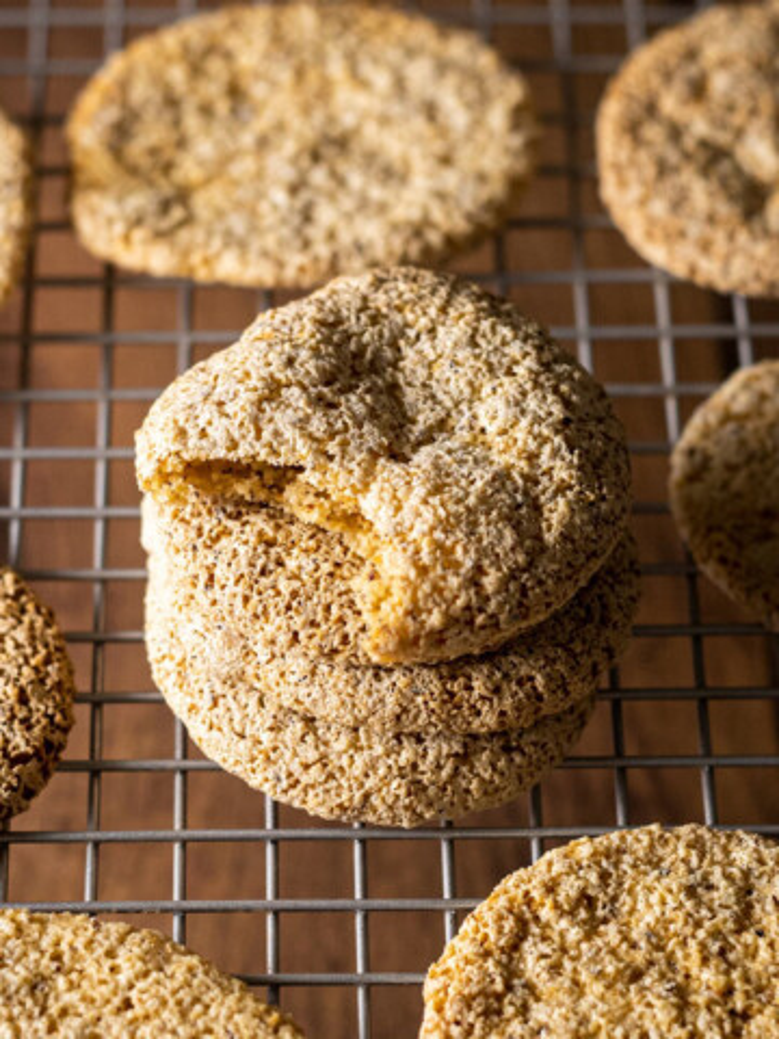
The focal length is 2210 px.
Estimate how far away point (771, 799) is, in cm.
40.4
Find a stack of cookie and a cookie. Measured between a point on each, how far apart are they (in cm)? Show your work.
Stack of cookie: at (388, 550), depth ≈ 30.6 cm
Cookie: at (410, 455), depth ≈ 31.5 cm
Offset in the image plane ≈ 1.4 cm
Depth offset = 31.5 − 30.6 = 0.9 cm
Total distance = √(offset in the image plane² + depth offset²) = √(1.4² + 0.9²) = 1.7 cm
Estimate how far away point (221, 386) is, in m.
0.315
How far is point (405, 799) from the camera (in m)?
0.322
